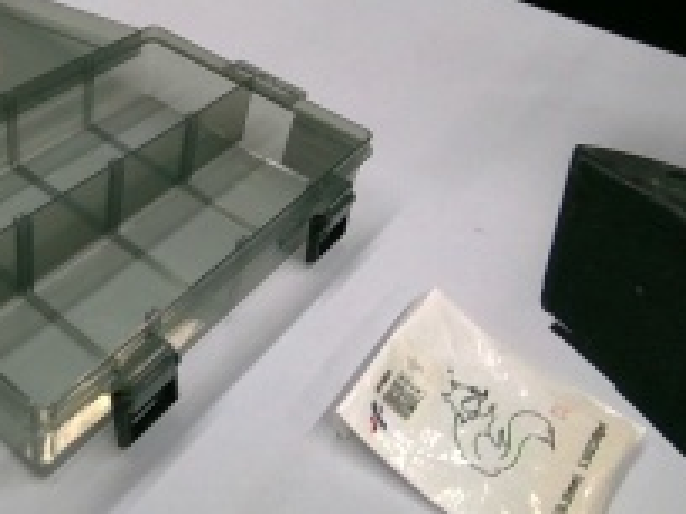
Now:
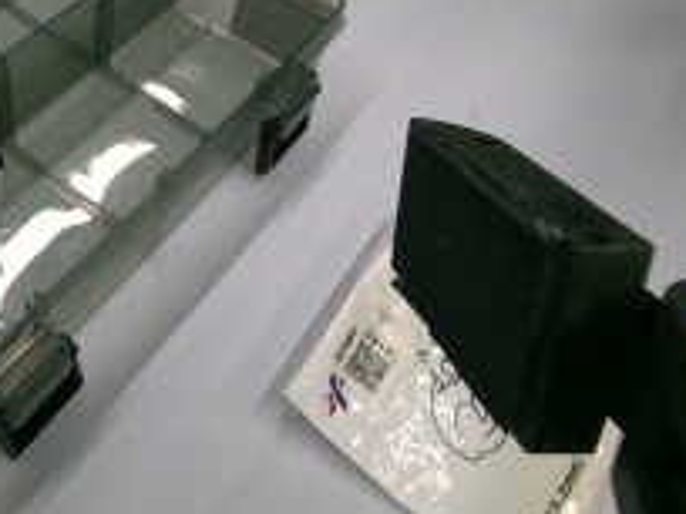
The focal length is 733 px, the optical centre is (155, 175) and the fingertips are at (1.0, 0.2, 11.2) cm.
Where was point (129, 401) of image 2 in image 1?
[212, 419]
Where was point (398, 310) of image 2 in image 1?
[424, 362]
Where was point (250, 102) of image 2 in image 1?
[301, 199]
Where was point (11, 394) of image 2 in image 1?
[132, 381]
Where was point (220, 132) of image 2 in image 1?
[281, 215]
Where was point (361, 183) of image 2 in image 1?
[390, 275]
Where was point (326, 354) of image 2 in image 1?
[367, 386]
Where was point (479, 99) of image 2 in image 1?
[485, 219]
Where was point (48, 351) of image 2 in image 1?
[159, 354]
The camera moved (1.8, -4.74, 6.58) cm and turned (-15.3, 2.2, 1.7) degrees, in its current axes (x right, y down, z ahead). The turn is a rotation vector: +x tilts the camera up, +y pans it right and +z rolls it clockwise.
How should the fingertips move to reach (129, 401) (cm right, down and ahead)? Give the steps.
Match in image 1: (212, 419)
Lens distortion: small
With the camera's turn undone = (212, 419) rotated by (15.3, -2.2, -1.7) degrees = (185, 213)
Shift in y = 213 − 401 = -188 px
Pixels from centre = 213 − 175 = 38 px
Depth = (focal length × move down − pixels from centre × move ahead) ÷ shift = (733 × (-4.74) − 38 × 6.58) ÷ (-188) = (-3474.42 − 250.04) ÷ (-188) = -3724.46 ÷ (-188) = 19.8 cm
Right of the camera = (x − centre x) × depth ÷ focal length = (129 − 155) × 19.8 ÷ 733 = -0.7 cm
Down from the camera = (y − centre y) × depth ÷ focal length = (401 − 175) × 19.8 ÷ 733 = 6.1 cm
Offset = (right, down, depth) − fingertips = (-0.7, 6.1, 19.8) − (1.0, 0.2, 11.2) = (-1.7, 5.9, 8.6) cm
Between the fingers? no
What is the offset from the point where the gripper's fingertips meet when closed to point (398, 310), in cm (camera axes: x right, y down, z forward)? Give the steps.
Match in image 1: (424, 362)
Lens distortion: small
With the camera's turn undone = (424, 362) rotated by (15.3, -2.2, -1.7) degrees = (387, 154)
Shift in y = 154 − 310 = -156 px
Pixels from centre = 154 − 175 = -21 px
Depth = (focal length × move down − pixels from centre × move ahead) ÷ shift = (733 × (-4.74) − (-21) × 6.58) ÷ (-156) = (-3474.42 − (-138.18)) ÷ (-156) = -3336.24 ÷ (-156) = 21.4 cm
Right of the camera = (x − centre x) × depth ÷ focal length = (398 − 155) × 21.4 ÷ 733 = 7.1 cm
Down from the camera = (y − centre y) × depth ÷ focal length = (310 − 175) × 21.4 ÷ 733 = 3.9 cm
Offset = (right, down, depth) − fingertips = (7.1, 3.9, 21.4) − (1.0, 0.2, 11.2) = (6.1, 3.7, 10.2) cm
Between the fingers? no
